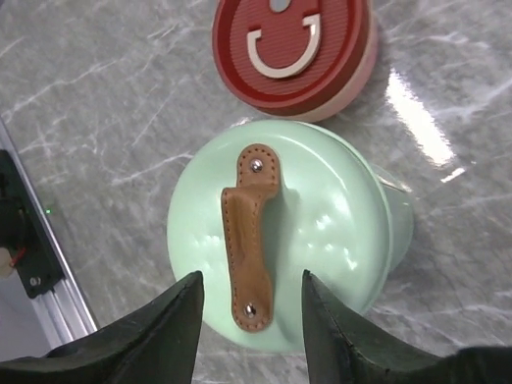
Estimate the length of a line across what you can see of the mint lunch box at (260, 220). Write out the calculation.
Real size: about 10.5 cm
Endpoints: (188, 165), (370, 305)
Size in pixels = sqrt((370 - 188)^2 + (305 - 165)^2) = 230 px
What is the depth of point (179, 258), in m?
0.191
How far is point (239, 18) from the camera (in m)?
0.288
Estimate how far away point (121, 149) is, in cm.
42.8
